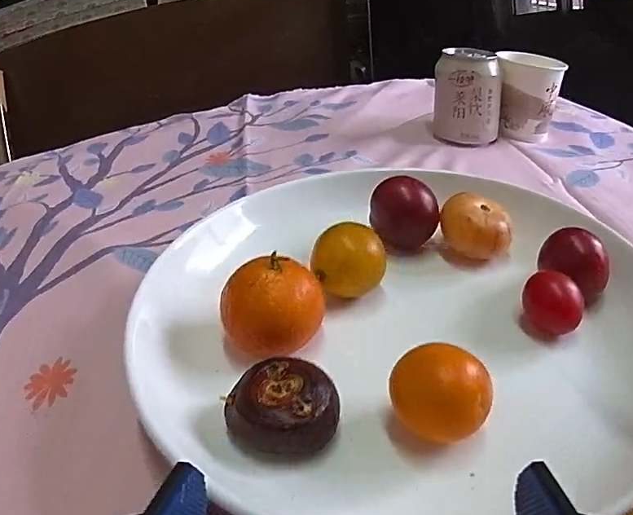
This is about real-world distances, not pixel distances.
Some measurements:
What's the distance between the spot at pixel <549, 451> and the spot at pixel <349, 304>? No need to be exact. Say it as you would aloud. one hundred twenty-three millimetres
I'm wondering how far the spot at pixel <217, 214> is from the spot at pixel <435, 325>. No need to be exact. Say it as you would aloud. one hundred thirty-four millimetres
Work out how far the spot at pixel <549, 451> is from the camera's viewpoint. No need to be exact. Say it as you would aloud. one hundred sixty-five millimetres
Given the spot at pixel <54, 215> and the spot at pixel <435, 325>, return the one farther from the camera. the spot at pixel <54, 215>
What is the depth value of the spot at pixel <349, 304>? No need to be exact. Say it as you would aloud. two hundred fifty-two millimetres
How far into the scene is the spot at pixel <364, 208>, counting from the camera? No need to be exact. Say it as you would aloud. three hundred fifteen millimetres
Is the spot at pixel <217, 214> more remote from the camera than the spot at pixel <364, 128>? Return a boolean. false
